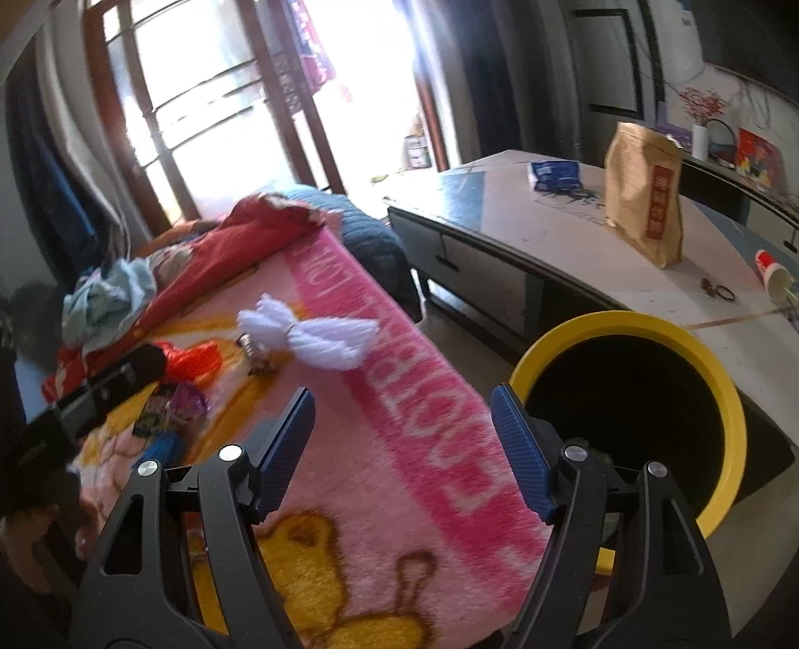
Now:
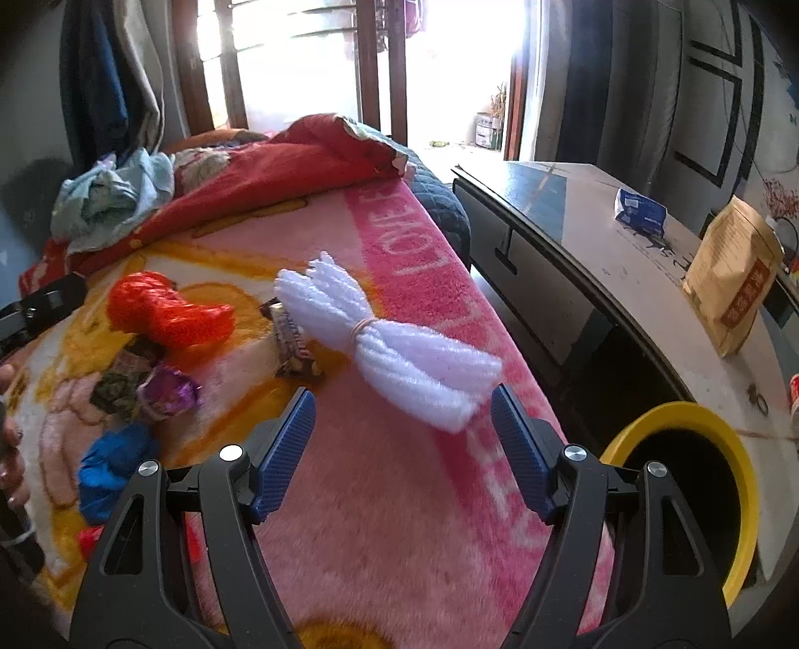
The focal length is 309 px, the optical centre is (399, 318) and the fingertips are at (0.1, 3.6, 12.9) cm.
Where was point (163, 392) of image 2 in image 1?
[183, 402]
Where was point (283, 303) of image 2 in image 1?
[246, 332]
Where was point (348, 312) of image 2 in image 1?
[281, 323]
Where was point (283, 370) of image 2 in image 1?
[251, 370]
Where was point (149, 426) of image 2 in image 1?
[176, 431]
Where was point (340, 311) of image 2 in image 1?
[277, 324]
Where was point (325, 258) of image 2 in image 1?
[265, 297]
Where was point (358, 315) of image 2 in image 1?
[287, 323]
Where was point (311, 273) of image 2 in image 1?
[260, 309]
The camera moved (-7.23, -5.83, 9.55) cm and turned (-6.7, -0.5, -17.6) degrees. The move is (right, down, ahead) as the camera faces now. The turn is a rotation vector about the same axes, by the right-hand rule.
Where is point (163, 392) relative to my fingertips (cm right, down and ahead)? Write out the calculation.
Same point in image 1: (183, 402)
Lens distortion: too large to triangulate
Depth ≈ 14.1 cm
Right of the camera ≈ -14.2 cm
Down from the camera ≈ 4.5 cm
Offset = (right, down, depth) - fingertips = (-14.2, 4.5, 14.1) - (0.1, 3.6, 12.9) = (-14.3, 0.9, 1.2) cm
If I closed now, would that point be between the fingertips? no
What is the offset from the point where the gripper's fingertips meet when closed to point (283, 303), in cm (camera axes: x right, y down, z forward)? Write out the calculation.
Same point in image 1: (246, 332)
Lens distortion: too large to triangulate
Depth ≈ 19.5 cm
Right of the camera ≈ -7.7 cm
Down from the camera ≈ -0.9 cm
Offset = (right, down, depth) - fingertips = (-7.7, -0.9, 19.5) - (0.1, 3.6, 12.9) = (-7.8, -4.5, 6.6) cm
If I closed now, would that point be between the fingertips? no
